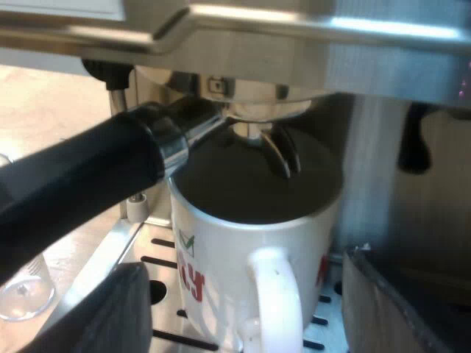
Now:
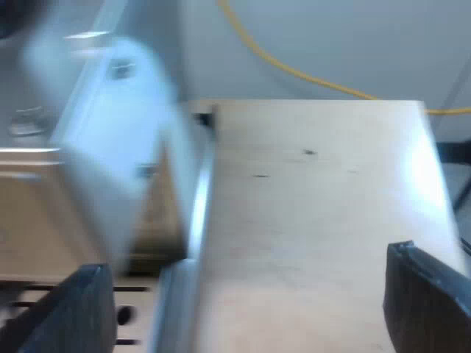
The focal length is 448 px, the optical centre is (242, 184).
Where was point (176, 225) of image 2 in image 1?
out of view
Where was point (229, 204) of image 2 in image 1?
out of view
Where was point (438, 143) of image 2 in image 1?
out of view
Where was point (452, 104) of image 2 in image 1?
out of view
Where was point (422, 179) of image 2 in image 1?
out of view
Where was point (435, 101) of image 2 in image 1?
out of view
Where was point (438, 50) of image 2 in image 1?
out of view
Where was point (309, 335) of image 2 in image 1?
out of view
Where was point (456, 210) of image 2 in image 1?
out of view
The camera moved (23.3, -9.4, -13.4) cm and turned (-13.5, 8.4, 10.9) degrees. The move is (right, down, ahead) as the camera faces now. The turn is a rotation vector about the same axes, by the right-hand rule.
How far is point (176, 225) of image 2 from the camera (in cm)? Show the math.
Match in image 1: out of view, so can't triangulate
Estimated depth ≈ 39.0 cm
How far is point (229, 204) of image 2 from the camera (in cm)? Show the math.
Match in image 1: out of view, so can't triangulate
Estimated depth ≈ 53.0 cm
